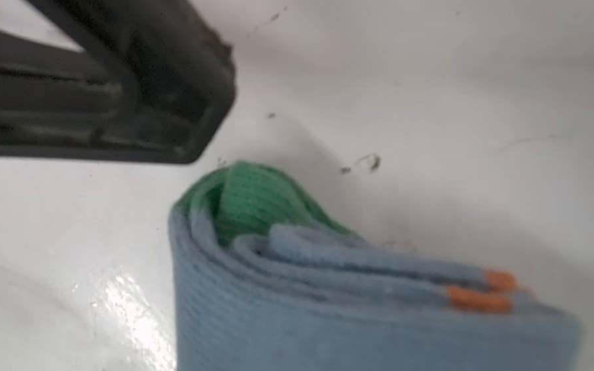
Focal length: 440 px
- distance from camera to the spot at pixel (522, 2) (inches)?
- I'd estimate 4.9 inches.
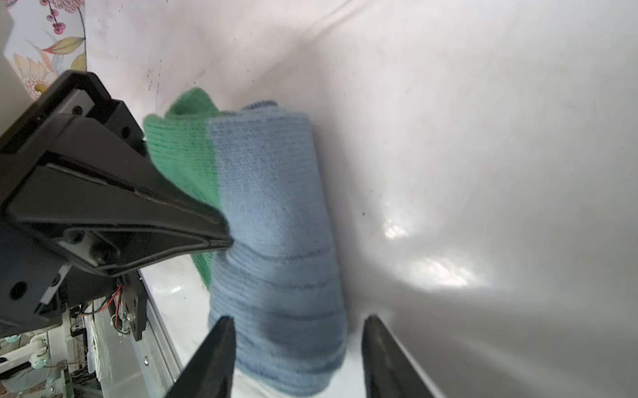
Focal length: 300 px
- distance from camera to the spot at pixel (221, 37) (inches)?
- I'd estimate 6.0 inches.
